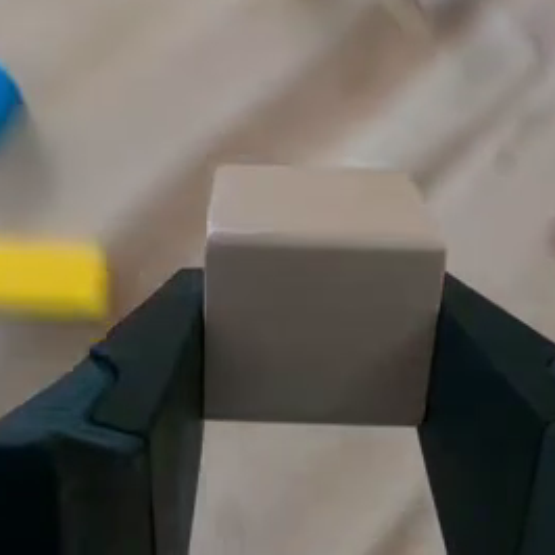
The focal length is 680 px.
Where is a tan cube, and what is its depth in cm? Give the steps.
Pixel: (322, 299)
Edges: (206, 292), (441, 300)
Size in the image = √((441 − 206)² + (300 − 292)²) = 235 px
Physical size ≈ 3.1 cm
Distance from the camera = focal length × physical size ÷ size in the image = 680 × 3.1 ÷ 235 = 9.0 cm
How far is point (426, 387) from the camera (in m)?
0.09
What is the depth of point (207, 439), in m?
0.28
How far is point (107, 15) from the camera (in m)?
0.32
